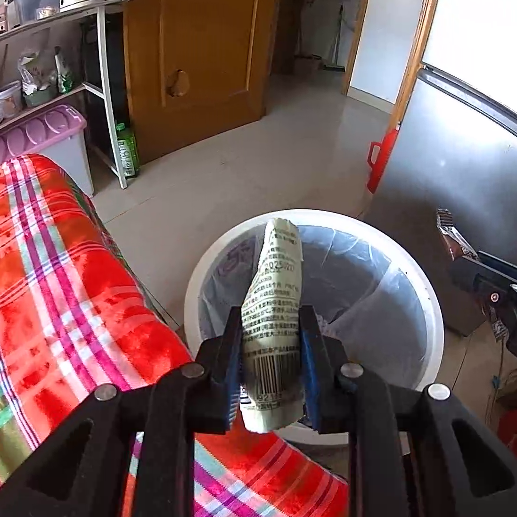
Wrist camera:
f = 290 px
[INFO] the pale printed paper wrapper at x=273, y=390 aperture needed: 0.02 m
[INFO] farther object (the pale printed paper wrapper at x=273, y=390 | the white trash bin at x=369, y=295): The white trash bin
